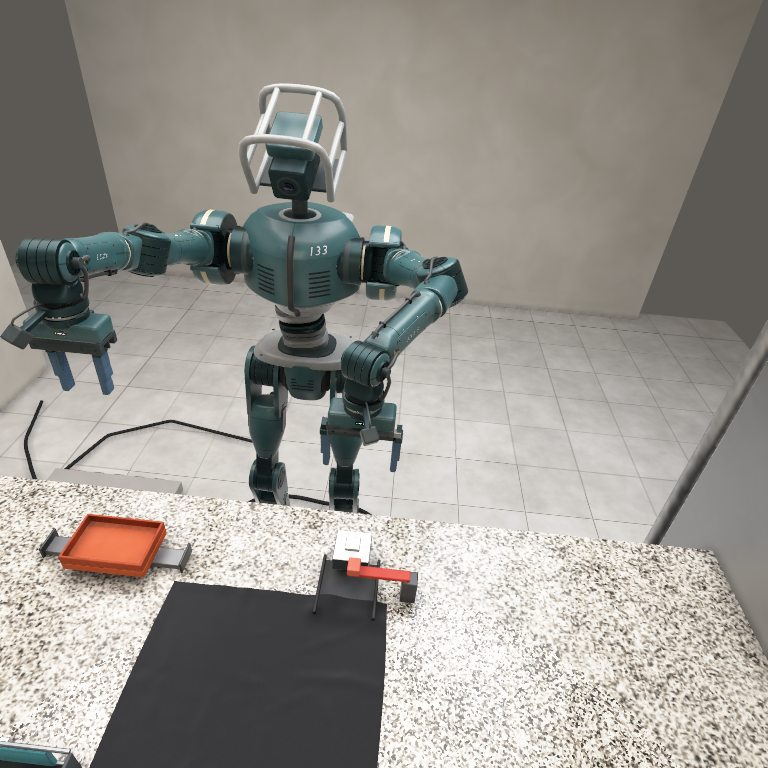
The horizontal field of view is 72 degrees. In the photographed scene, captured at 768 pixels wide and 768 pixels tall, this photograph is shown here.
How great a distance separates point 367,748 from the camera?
0.77m

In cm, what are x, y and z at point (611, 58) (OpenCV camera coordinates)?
(129.1, -184.8, 301.5)

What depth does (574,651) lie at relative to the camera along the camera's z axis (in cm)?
91.2

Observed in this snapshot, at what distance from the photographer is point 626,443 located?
110.25 inches

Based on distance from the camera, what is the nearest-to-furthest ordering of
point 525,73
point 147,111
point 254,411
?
point 254,411 → point 525,73 → point 147,111

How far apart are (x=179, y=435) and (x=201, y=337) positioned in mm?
930

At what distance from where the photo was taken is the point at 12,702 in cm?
79.3

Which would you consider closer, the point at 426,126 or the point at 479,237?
the point at 426,126

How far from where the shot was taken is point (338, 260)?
4.147 ft

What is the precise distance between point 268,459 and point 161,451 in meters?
1.07

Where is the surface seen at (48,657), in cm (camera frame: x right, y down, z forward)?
(-53.5, 43.6, 84.8)

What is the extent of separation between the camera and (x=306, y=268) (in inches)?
48.70

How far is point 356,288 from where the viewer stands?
1.36 metres

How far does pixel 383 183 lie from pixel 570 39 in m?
1.32

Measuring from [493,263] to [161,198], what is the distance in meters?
2.37

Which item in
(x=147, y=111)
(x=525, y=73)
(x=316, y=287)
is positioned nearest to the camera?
(x=316, y=287)

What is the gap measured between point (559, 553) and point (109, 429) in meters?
2.31

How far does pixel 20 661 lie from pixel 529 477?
2132 mm

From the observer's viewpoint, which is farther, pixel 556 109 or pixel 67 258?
pixel 556 109

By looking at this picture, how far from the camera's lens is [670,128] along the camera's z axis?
10.490ft

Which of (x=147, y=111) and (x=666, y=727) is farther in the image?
(x=147, y=111)

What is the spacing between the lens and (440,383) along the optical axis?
312.9 cm

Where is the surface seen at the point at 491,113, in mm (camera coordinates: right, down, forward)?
(653, -1642, 3225)
